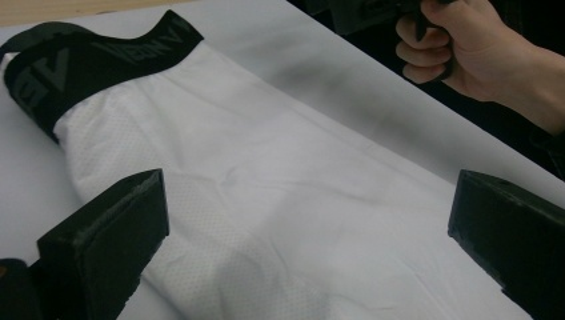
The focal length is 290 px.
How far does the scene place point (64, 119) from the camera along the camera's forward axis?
141mm

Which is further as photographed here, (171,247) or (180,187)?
(180,187)

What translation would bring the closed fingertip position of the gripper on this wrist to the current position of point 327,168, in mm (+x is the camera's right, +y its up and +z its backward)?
(26, -1, -117)

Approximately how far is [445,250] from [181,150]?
206mm

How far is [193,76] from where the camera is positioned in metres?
0.232

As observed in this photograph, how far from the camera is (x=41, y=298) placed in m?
0.052

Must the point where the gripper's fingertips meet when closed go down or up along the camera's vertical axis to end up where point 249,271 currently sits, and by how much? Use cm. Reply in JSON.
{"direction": "down", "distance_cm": 5.3}

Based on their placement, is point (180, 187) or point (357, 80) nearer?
point (180, 187)

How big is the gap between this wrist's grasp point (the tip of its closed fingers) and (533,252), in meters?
0.068

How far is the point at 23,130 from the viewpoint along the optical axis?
0.162 m

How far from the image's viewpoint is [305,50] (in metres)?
0.357

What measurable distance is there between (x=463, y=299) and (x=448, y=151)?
0.172 meters

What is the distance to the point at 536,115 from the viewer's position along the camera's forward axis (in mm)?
247

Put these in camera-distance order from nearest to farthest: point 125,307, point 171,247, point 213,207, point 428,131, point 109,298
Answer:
point 109,298
point 125,307
point 171,247
point 213,207
point 428,131

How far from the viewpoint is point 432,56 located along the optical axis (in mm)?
245

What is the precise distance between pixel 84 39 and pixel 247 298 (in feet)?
0.549

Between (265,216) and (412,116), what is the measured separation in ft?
0.800

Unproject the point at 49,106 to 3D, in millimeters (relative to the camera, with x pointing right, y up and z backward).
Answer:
(-114, 26, -141)

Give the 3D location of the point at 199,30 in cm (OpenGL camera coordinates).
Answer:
(-8.7, 13.7, -30.4)

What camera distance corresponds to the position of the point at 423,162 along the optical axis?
28.3 centimetres

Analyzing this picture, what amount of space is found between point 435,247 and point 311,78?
202 millimetres

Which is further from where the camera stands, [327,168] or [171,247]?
[327,168]

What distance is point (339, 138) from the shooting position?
0.859ft

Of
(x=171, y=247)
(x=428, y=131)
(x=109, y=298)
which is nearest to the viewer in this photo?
(x=109, y=298)

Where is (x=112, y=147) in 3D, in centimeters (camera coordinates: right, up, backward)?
(-8.9, 0.6, -15.2)

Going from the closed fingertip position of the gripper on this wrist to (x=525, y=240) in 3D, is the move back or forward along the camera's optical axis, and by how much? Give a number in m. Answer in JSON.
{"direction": "back", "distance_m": 0.045}

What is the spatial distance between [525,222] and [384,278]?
0.130 meters
